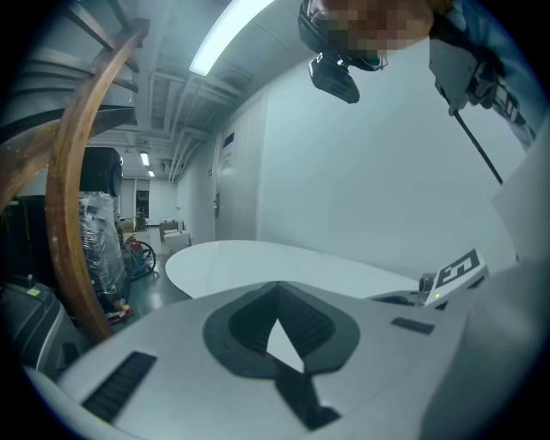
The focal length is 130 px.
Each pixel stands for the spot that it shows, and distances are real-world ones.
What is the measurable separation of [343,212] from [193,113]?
7.129 feet

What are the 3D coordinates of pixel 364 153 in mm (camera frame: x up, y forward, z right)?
(280, 451, 373)

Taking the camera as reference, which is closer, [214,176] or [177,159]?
[214,176]

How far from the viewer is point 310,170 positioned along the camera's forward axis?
2.088 feet

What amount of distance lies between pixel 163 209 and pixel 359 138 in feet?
13.71

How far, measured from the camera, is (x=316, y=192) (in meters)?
0.62

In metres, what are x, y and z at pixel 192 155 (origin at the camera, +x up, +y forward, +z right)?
(1.399, 2.363, -1.810)

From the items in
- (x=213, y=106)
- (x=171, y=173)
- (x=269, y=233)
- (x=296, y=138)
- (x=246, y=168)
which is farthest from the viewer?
(x=171, y=173)

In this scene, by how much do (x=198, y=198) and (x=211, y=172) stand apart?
693 millimetres

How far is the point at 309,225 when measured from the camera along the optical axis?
0.66 metres

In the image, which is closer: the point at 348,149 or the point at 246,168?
the point at 348,149

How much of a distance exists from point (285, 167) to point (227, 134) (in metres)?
1.06

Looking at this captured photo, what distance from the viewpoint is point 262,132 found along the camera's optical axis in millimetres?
874

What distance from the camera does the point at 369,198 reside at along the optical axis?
46.0cm

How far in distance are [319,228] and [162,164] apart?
4.04 m

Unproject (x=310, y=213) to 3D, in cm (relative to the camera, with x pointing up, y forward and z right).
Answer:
(3.0, 65.0, 17.5)

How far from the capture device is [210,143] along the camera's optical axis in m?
1.67

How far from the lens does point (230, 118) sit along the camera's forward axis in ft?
4.06

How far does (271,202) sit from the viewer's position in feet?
2.75

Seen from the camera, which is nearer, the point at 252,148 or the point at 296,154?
the point at 296,154

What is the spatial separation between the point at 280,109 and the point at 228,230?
1.17m

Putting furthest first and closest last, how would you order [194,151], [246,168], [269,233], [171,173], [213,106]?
[171,173], [194,151], [213,106], [246,168], [269,233]

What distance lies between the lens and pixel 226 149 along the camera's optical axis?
4.246 feet
